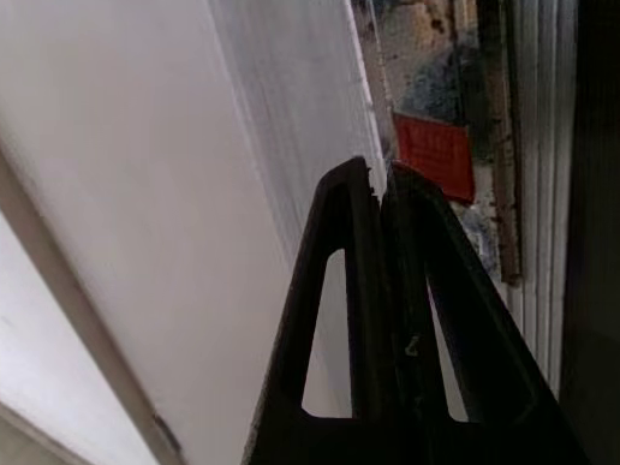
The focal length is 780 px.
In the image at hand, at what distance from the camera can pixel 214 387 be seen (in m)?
0.970

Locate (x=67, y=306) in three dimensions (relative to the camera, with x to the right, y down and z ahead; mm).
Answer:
(-313, 96, 1020)

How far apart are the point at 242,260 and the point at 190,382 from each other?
1.207ft

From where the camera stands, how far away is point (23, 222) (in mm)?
923

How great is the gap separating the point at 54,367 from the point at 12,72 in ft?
2.208

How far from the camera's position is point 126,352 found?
3.577ft

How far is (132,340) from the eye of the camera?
103.2 cm

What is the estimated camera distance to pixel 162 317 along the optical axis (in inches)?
35.64

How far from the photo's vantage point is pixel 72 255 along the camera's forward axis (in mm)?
946

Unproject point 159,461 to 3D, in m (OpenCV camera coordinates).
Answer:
(-0.246, 0.375, 1.294)

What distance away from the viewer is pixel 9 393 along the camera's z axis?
66.17 inches

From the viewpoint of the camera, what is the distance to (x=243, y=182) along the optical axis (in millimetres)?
597
